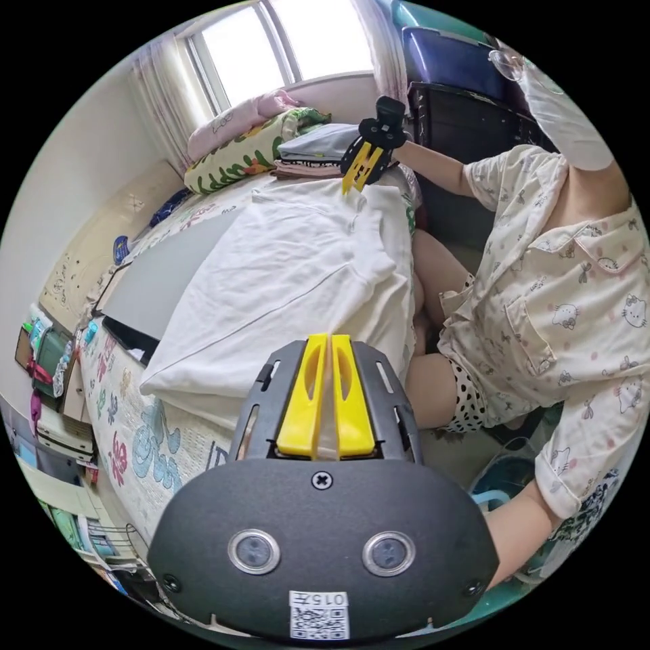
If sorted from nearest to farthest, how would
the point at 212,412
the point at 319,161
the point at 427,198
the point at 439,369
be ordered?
the point at 212,412, the point at 439,369, the point at 319,161, the point at 427,198

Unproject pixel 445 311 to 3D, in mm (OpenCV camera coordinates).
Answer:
(461, -75, 661)

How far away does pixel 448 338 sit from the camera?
1.926ft

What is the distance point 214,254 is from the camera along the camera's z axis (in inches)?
18.90

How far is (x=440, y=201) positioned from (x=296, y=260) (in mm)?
1240

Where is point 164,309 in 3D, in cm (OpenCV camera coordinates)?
(-47.2, -6.1, 42.4)

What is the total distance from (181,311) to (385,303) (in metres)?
0.471

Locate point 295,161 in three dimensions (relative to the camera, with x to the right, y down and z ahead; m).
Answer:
(-0.162, -0.831, 0.702)

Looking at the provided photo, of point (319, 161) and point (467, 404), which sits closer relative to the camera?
point (467, 404)

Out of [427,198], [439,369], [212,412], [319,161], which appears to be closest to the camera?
[212,412]

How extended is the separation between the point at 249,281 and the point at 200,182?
1801mm

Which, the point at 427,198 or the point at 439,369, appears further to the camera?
the point at 427,198

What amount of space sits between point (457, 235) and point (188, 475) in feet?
6.030

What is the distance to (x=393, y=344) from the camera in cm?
25.7

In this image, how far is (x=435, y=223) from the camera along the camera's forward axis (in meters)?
1.144

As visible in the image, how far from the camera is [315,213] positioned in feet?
1.533

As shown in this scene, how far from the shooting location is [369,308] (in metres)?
0.271

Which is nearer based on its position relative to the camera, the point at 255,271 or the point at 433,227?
the point at 255,271

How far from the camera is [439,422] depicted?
0.464 meters

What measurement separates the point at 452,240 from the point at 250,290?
1.540m

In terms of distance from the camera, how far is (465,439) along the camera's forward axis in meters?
0.637

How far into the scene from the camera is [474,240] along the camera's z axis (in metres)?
1.095

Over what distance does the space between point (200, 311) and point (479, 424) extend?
0.860 metres
